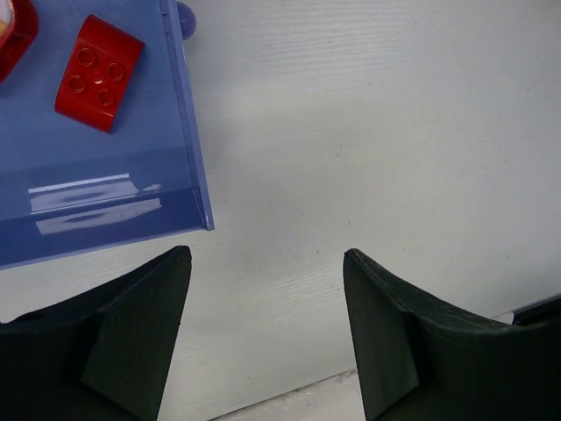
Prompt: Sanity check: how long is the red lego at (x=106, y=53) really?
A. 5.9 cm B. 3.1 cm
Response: A

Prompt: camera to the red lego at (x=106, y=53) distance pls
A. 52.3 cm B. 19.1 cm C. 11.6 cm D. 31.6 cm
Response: B

